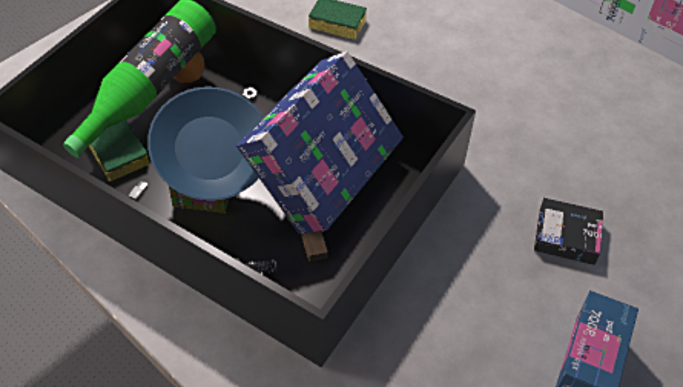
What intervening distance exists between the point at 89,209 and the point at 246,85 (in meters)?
0.358

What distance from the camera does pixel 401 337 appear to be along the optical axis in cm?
112.0

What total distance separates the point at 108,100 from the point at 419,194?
0.473 metres

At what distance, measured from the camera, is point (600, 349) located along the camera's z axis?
103.9 cm

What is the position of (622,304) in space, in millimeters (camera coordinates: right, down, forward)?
(340, 134, 1078)

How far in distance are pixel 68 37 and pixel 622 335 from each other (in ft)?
2.914

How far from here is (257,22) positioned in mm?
1320

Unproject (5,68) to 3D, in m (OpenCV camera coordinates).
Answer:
(-0.575, -0.213, 1.401)

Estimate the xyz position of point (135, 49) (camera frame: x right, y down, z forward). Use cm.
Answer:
(-31.2, -21.7, 125.6)

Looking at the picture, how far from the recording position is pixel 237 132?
3.932 feet

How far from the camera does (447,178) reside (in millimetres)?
1242

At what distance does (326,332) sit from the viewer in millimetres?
1031

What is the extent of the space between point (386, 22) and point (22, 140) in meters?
0.674

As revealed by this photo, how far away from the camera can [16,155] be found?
1189mm

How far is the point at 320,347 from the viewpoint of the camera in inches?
41.33

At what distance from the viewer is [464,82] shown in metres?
1.415
